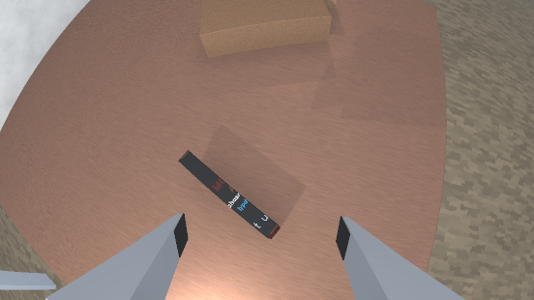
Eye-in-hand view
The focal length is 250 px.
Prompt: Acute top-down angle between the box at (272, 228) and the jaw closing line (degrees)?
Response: 38

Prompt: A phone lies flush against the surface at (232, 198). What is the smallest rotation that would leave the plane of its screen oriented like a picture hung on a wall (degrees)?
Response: 90

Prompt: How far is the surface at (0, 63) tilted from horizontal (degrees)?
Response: 90

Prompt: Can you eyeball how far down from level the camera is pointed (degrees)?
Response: 68

